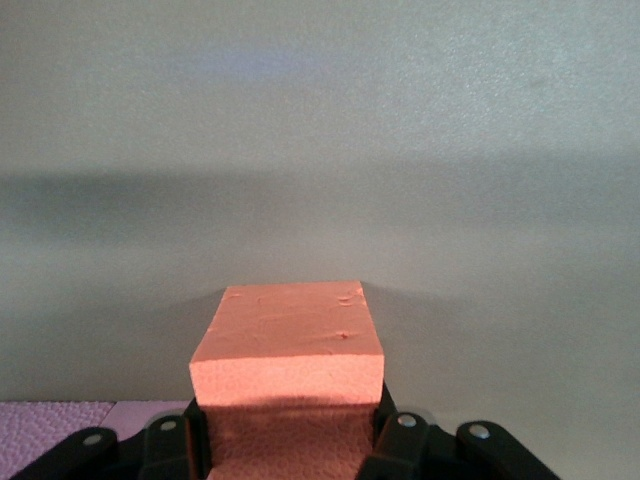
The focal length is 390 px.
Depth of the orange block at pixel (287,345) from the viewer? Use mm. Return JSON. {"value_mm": 121}
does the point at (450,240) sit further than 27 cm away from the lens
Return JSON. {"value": false}
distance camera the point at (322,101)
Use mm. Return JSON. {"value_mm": 156}
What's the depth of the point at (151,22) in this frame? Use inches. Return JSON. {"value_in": 5.8}
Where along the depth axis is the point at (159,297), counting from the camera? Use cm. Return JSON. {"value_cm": 17.7}
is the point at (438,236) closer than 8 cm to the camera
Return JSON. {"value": false}
